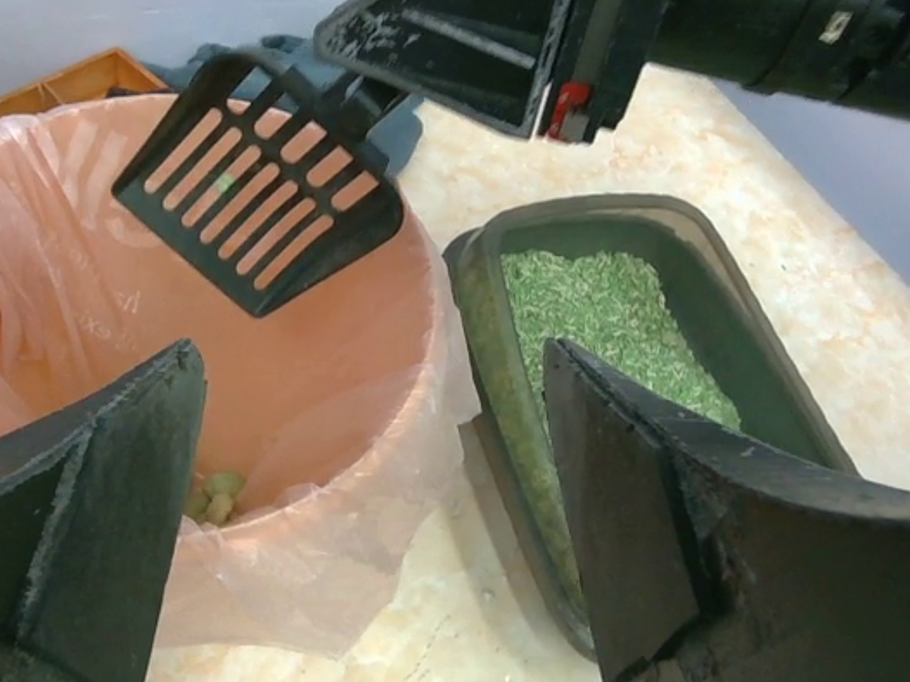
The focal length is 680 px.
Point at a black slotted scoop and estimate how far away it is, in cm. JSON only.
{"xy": [270, 199], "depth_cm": 30.4}
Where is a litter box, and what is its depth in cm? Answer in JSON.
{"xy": [717, 312], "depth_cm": 57.5}
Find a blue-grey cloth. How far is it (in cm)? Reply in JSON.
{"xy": [398, 130], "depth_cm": 66.0}
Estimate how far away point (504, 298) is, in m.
0.494
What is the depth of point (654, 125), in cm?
82.7
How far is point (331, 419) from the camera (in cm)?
31.2
